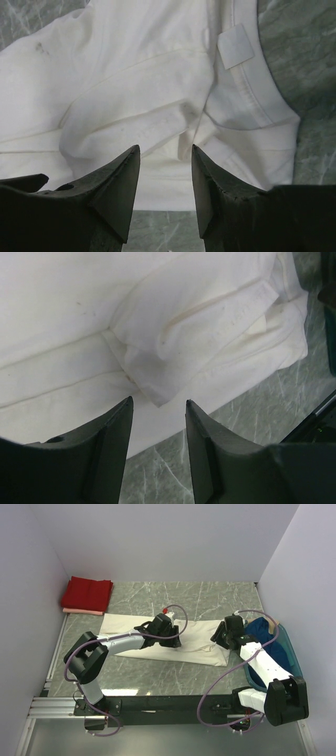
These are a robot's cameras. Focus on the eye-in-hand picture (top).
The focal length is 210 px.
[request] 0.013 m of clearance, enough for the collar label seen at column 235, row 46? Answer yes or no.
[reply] No.
